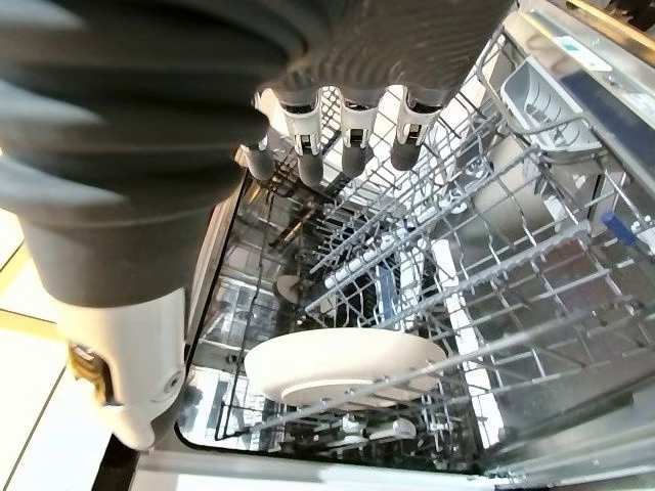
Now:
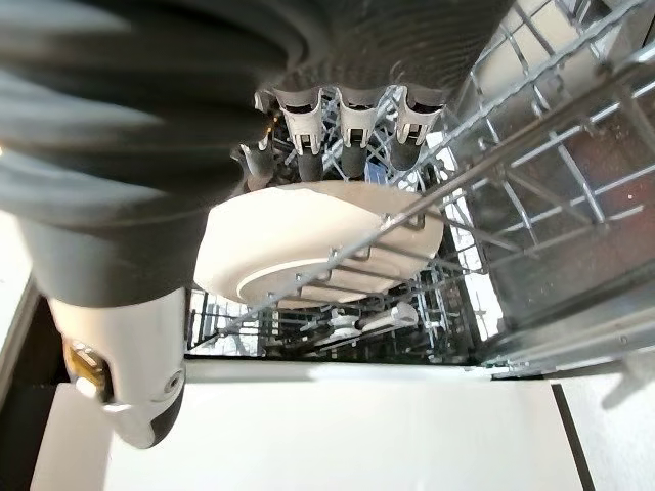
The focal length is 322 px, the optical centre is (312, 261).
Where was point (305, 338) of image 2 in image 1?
[317, 436]
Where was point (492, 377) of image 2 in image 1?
[496, 488]
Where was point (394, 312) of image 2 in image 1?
[395, 426]
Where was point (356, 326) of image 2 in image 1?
[364, 434]
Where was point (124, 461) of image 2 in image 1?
out of view
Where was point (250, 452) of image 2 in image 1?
out of view
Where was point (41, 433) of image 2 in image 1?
out of view
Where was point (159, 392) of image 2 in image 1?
on the gripper
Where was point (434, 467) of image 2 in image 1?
out of view
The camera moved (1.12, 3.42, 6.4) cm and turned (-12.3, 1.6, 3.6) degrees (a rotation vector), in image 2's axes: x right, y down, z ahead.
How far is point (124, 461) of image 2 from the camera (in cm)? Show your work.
In image 1: out of view, so can't triangulate
Estimated depth ≈ 19.0 cm
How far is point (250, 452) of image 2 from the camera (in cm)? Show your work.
In image 1: out of view, so can't triangulate
Estimated depth ≈ 22.7 cm
